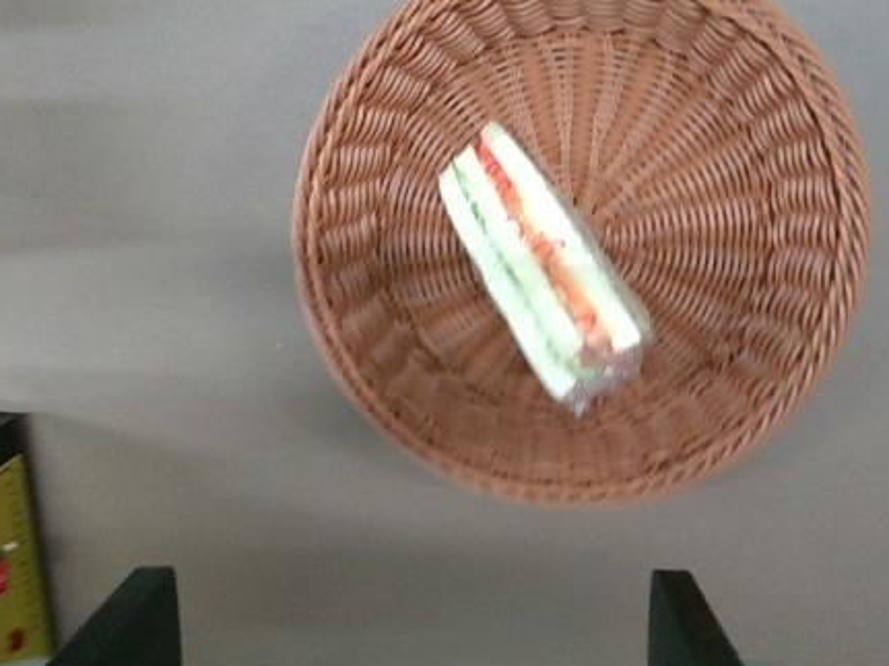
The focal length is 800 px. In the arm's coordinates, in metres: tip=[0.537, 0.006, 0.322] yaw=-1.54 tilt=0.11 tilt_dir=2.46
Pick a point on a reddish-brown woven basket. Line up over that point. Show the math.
Reddish-brown woven basket: at (764, 170)
Going straight down, the gripper lands at: (494, 278)
Gap right in the image: about 0.148 m
Gap up in the image: about 0.063 m
Image right, in the arm's axes = (cos(yaw), sin(yaw)) = (cos(-1.54), sin(-1.54)) = (0.031, -1.000)
Image up, in the arm's axes = (-sin(yaw), cos(yaw)) = (1.000, 0.031)
Move = gap right * image right + gap up * image up = 0.148 * (0.031, -1.000) + 0.063 * (1.000, 0.031) = (0.068, -0.146) m
Goal = tip + move = (0.537, 0.006) + (0.068, -0.146) = (0.605, -0.140) m
Distance to move = sqrt(0.068^2 + (-0.146)^2) = 0.161 m
Lined up before moving (within 0.02 m)? 0.161 >= 0.02, so no
